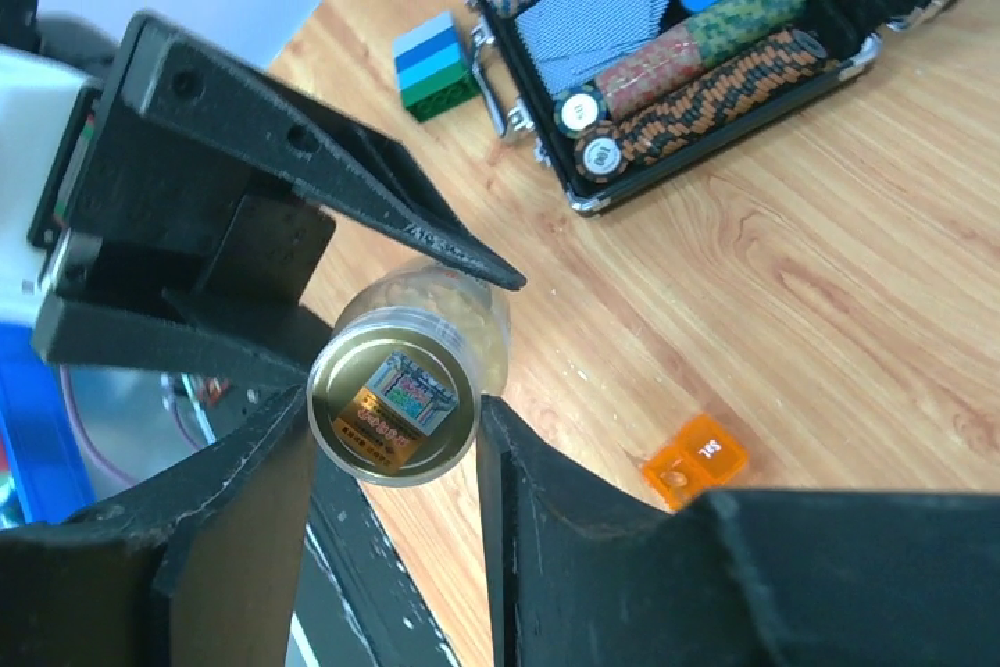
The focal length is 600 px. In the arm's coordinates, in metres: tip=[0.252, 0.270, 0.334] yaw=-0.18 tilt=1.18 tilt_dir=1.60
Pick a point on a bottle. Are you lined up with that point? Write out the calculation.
Bottle: at (414, 357)
Spot straight below the gripper: (395, 402)
Gap right in the picture ≈ 0.014 m
Gap up in the picture ≈ 0.007 m
Picture right, in the arm's axes = (cos(yaw), sin(yaw)) = (cos(-0.18), sin(-0.18)) = (0.984, -0.179)
Picture up, in the arm's axes = (-sin(yaw), cos(yaw)) = (0.179, 0.984)
Move = gap right × picture right + gap up × picture up = 0.014 × (0.984, -0.179) + 0.007 × (0.179, 0.984) = (0.015, 0.004) m
Target = tip + move = (0.252, 0.270) + (0.015, 0.004) = (0.267, 0.274) m
Length of the move = √(0.015² + 0.004²) = 0.016 m
Lined up (within 0.02 m)? 0.016 < 0.02, so yes
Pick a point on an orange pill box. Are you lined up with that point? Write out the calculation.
Orange pill box: at (696, 464)
Spot straight below the gripper: (395, 402)
Gap right in the picture ≈ 0.049 m
Gap up in the picture ≈ -0.009 m
Picture right, in the arm's axes = (cos(yaw), sin(yaw)) = (cos(-0.18), sin(-0.18)) = (0.984, -0.179)
Picture up, in the arm's axes = (-sin(yaw), cos(yaw)) = (0.179, 0.984)
Move = gap right × picture right + gap up × picture up = 0.049 × (0.984, -0.179) + (-0.009) × (0.179, 0.984) = (0.047, -0.018) m
Target = tip + move = (0.252, 0.270) + (0.047, -0.018) = (0.299, 0.252) m
Length of the move = √(0.047² + (-0.018)²) = 0.050 m
Lined up (within 0.02 m)? 0.050 ≥ 0.02, so no
